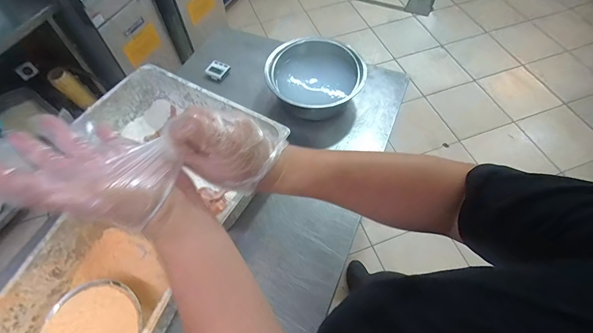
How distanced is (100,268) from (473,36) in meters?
2.658

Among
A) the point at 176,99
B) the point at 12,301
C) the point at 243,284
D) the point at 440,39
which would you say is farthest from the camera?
the point at 440,39

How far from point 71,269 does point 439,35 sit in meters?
2.688

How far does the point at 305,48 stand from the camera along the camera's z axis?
1.011 m

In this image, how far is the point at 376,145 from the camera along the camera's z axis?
39.62 inches

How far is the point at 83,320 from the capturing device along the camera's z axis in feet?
2.262

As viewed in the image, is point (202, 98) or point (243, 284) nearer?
point (243, 284)

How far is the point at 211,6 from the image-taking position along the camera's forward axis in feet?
6.441

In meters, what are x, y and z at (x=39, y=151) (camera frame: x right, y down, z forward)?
(-0.256, -0.015, 0.317)

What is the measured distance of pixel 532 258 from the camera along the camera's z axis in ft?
0.857

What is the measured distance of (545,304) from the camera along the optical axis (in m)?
0.220

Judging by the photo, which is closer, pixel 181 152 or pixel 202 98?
pixel 181 152

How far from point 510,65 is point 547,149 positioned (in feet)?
2.126

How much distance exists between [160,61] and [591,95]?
2.776 metres

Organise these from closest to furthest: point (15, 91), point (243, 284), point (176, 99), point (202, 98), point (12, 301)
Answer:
1. point (243, 284)
2. point (12, 301)
3. point (202, 98)
4. point (176, 99)
5. point (15, 91)

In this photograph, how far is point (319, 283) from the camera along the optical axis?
77.8 centimetres

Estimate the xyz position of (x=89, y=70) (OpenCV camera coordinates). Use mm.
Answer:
(-1102, -512, 1694)

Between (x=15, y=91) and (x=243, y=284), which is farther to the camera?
(x=15, y=91)

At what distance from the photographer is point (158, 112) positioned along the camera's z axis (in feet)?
3.461

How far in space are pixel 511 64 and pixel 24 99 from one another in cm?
300.7

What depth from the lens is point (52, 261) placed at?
28.55 inches

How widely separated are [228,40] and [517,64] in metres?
2.011

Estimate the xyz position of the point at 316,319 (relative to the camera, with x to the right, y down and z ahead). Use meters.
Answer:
(0.046, 0.352, 0.733)
